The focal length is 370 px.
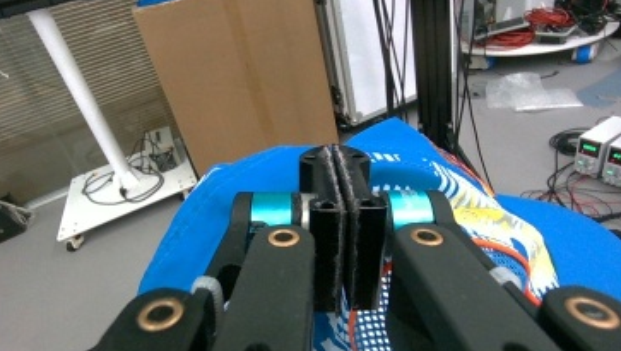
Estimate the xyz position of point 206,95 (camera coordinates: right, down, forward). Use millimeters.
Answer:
(-449, -345, 1565)

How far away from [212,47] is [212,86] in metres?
0.162

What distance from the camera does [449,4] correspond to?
41.37 inches

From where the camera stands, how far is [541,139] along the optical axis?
1.722 metres

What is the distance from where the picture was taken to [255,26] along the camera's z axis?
5.083 feet

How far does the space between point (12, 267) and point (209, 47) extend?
136.7 centimetres

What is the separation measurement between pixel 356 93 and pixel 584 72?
4.686ft

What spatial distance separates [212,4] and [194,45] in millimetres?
178

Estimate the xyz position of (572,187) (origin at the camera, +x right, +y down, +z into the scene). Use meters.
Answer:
(0.970, 0.043, 1.423)

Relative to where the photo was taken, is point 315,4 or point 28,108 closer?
point 315,4

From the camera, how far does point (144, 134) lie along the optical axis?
2.170m

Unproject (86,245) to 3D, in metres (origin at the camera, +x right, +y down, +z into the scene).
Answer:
(-1.045, 0.327, 1.686)

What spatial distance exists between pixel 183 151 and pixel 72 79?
25.47 inches

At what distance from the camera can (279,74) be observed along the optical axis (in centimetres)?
167.8

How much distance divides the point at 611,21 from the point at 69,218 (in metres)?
3.304

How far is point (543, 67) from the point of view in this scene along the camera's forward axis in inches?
92.68

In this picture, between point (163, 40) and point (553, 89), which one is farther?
point (553, 89)

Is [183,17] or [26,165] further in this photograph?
[26,165]

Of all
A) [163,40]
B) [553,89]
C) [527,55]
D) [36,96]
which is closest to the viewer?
[163,40]

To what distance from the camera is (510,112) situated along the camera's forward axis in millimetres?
1979

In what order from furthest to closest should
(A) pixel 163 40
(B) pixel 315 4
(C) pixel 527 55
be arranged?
(C) pixel 527 55 → (B) pixel 315 4 → (A) pixel 163 40

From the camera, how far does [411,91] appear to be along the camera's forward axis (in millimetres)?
1767

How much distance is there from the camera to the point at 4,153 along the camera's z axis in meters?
1.887
